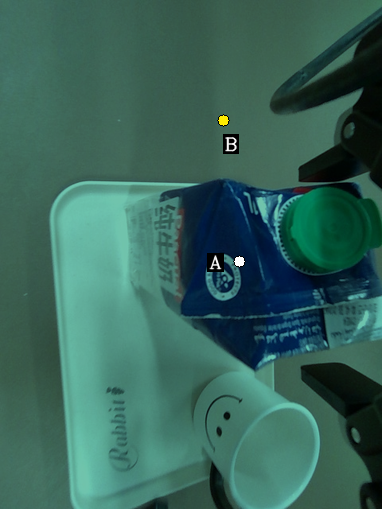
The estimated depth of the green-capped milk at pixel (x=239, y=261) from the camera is 10.9 cm.
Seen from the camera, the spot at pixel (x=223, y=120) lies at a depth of 32.7 cm.
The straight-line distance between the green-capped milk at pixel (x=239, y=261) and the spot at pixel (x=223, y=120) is 26.1 cm.
